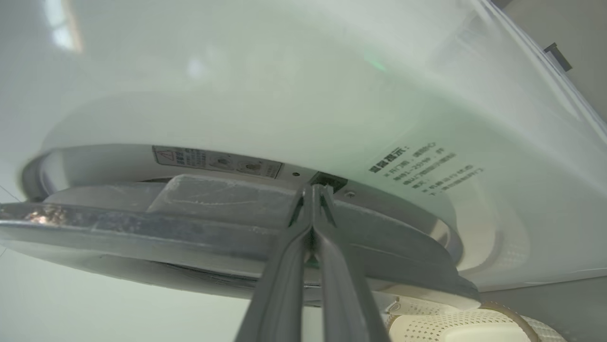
Query: what is distance of pixel <550, 18> to the camera
Round it. Don't use digits.
Result: Forty-three centimetres
